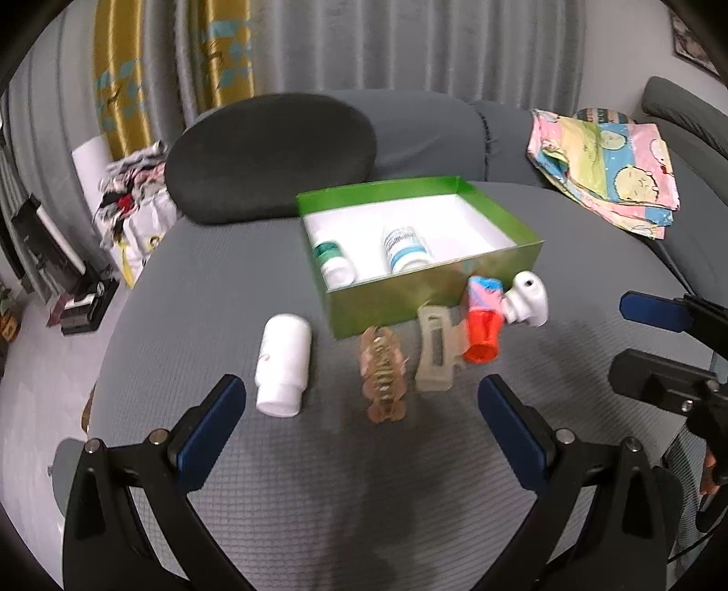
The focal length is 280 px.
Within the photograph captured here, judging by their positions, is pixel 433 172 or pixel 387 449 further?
pixel 433 172

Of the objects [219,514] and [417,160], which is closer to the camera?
[219,514]

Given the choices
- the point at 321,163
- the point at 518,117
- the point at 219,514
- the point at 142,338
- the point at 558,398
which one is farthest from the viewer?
the point at 518,117

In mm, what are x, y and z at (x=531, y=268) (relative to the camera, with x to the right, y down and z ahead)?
(218, -37, 320)

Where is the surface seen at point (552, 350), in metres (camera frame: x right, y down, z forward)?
(0.209, 0.060, 0.258)

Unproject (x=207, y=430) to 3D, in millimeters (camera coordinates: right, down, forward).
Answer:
(-49, 42, 70)

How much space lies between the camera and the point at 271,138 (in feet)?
1.357

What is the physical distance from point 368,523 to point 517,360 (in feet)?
0.683

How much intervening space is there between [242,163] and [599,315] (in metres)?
0.606

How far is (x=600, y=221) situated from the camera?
541 millimetres

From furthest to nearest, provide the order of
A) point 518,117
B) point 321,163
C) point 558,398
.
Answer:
point 518,117, point 321,163, point 558,398

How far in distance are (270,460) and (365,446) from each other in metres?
0.077

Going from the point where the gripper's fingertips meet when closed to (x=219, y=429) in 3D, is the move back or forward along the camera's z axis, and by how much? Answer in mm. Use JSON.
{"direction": "back", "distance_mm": 53}

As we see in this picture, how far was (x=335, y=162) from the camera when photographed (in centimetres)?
41.2

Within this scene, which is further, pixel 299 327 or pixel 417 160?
pixel 417 160

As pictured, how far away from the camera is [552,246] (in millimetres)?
416

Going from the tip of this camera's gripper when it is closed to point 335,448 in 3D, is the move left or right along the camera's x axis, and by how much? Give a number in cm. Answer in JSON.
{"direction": "left", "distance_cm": 2.3}

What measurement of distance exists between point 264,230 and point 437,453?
15.60 inches

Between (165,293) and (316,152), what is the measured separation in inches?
12.67

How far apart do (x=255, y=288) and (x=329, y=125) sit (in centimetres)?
31.6

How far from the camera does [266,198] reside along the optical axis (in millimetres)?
416

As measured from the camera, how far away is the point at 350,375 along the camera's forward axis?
0.813 feet

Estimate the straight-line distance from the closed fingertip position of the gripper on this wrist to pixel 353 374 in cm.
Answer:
12.4

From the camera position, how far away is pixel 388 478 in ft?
0.586

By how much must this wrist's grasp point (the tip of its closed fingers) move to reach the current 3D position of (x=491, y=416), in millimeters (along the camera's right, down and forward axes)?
(48, 10, -40)

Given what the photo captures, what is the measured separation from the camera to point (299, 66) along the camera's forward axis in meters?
0.705

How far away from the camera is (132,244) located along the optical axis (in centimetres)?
48.8
